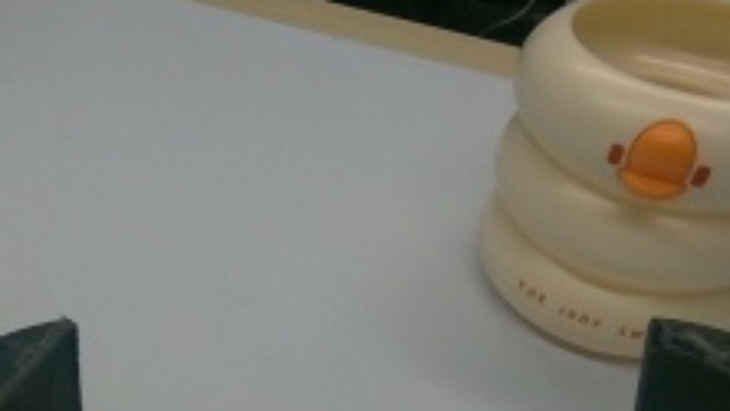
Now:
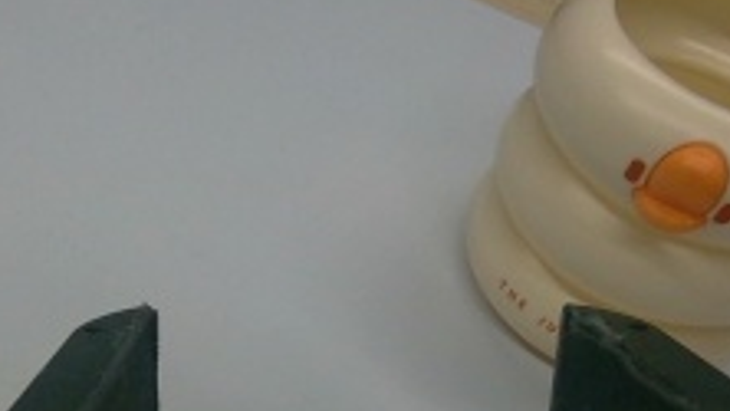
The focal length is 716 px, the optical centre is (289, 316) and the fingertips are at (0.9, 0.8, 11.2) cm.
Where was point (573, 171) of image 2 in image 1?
[564, 171]
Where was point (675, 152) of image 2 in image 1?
[647, 132]
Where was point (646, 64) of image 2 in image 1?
[607, 68]
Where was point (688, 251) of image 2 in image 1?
[680, 221]
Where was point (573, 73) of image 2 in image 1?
[547, 88]
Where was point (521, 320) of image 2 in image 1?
[541, 313]
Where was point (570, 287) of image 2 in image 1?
[583, 275]
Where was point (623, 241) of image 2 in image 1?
[620, 222]
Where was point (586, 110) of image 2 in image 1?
[565, 114]
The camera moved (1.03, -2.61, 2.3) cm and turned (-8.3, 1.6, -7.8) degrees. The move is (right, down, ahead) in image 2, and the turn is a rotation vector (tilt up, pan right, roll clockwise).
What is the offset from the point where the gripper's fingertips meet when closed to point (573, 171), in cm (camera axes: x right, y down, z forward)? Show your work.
Match in image 1: (564, 171)
Lens distortion: small
With the camera's turn undone = (564, 171) rotated by (8.3, -1.6, 7.8) degrees = (576, 101)
Shift in y = 101 − 171 = -70 px
Pixels from centre = 101 − 316 = -215 px
Depth = (focal length × move down − pixels from centre × move ahead) / shift = (716 × (-2.61) − (-215) × 2.3) / (-70) = (-1868.76 − (-494.5)) / (-70) = -1374.26 / (-70) = 19.6 cm
Right of the camera = (x − centre x) × depth / focal length = (573 − 289) × 19.6 / 716 = 7.8 cm
Down from the camera = (y − centre y) × depth / focal length = (171 − 316) × 19.6 / 716 = -4.0 cm
Offset = (right, down, depth) − fingertips = (7.8, -4.0, 19.6) − (0.9, 0.8, 11.2) = (6.9, -4.8, 8.4) cm
Between the fingers? no
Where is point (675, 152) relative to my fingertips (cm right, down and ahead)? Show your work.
Match in image 1: (647, 132)
Lens distortion: small
With the camera's turn undone = (647, 132) rotated by (8.3, -1.6, 7.8) degrees = (667, 72)
Shift in y = 72 − 152 = -80 px
Pixels from centre = 72 − 316 = -244 px
Depth = (focal length × move down − pixels from centre × move ahead) / shift = (716 × (-2.61) − (-244) × 2.3) / (-80) = (-1868.76 − (-561.2)) / (-80) = -1307.56 / (-80) = 16.3 cm
Right of the camera = (x − centre x) × depth / focal length = (675 − 289) × 16.3 / 716 = 8.8 cm
Down from the camera = (y − centre y) × depth / focal length = (152 − 316) × 16.3 / 716 = -3.7 cm
Offset = (right, down, depth) − fingertips = (8.8, -3.7, 16.3) − (0.9, 0.8, 11.2) = (7.9, -4.5, 5.1) cm
Between the fingers? no
